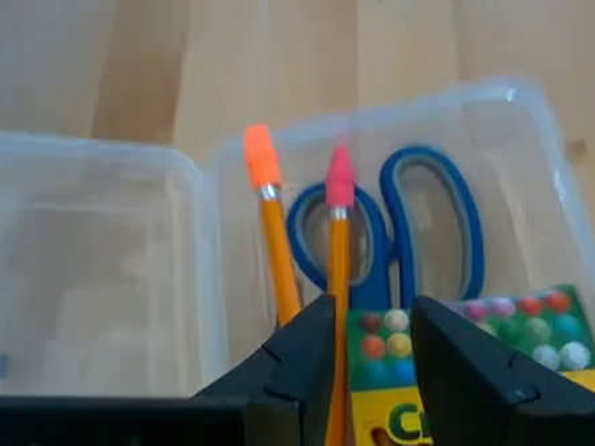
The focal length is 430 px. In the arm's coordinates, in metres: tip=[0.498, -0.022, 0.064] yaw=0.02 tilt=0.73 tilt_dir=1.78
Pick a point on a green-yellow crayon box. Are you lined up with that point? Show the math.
Green-yellow crayon box: pixel (388, 376)
Spot straight below the gripper: (382, 334)
Gap right in the image ≈ 0.002 m
Gap up in the image ≈ -0.012 m
Image right, in the arm's axes = (cos(yaw), sin(yaw)) = (cos(0.02), sin(0.02)) = (1.000, 0.020)
Image up, in the arm's axes = (-sin(yaw), cos(yaw)) = (-0.020, 1.000)
Move = gap right × image right + gap up × image up = 0.002 × (1.000, 0.020) + (-0.012) × (-0.020, 1.000) = (0.002, -0.012) m
Goal = tip + move = (0.498, -0.022) + (0.002, -0.012) = (0.500, -0.034) m
Length of the move = √(0.002² + (-0.012)²) = 0.012 m
Lined up (within 0.02 m)? 0.012 < 0.02, so yes
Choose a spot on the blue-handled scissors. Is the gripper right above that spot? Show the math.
Blue-handled scissors: pixel (430, 227)
Spot straight below the gripper: (382, 334)
Gap right in the image ≈ 0.020 m
Gap up in the image ≈ 0.050 m
Image right, in the arm's axes = (cos(yaw), sin(yaw)) = (cos(0.02), sin(0.02)) = (1.000, 0.020)
Image up, in the arm's axes = (-sin(yaw), cos(yaw)) = (-0.020, 1.000)
Move = gap right × image right + gap up × image up = 0.020 × (1.000, 0.020) + 0.050 × (-0.020, 1.000) = (0.019, 0.050) m
Goal = tip + move = (0.498, -0.022) + (0.019, 0.050) = (0.517, 0.028) m
Length of the move = √(0.019² + 0.050²) = 0.053 m
Lined up (within 0.02 m)? 0.053 ≥ 0.02, so no
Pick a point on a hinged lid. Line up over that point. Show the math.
Hinged lid: pixel (40, 252)
Spot straight below the gripper: (382, 334)
Gap right in the image ≈ -0.172 m
Gap up in the image ≈ 0.051 m
Image right, in the arm's axes = (cos(yaw), sin(yaw)) = (cos(0.02), sin(0.02)) = (1.000, 0.020)
Image up, in the arm's axes = (-sin(yaw), cos(yaw)) = (-0.020, 1.000)
Move = gap right × image right + gap up × image up = -0.172 × (1.000, 0.020) + 0.051 × (-0.020, 1.000) = (-0.173, 0.048) m
Goal = tip + move = (0.498, -0.022) + (-0.173, 0.048) = (0.325, 0.026) m
Length of the move = √((-0.173)² + 0.048²) = 0.180 m
Lined up to begin with (within 0.02 m)? 0.180 ≥ 0.02, so no
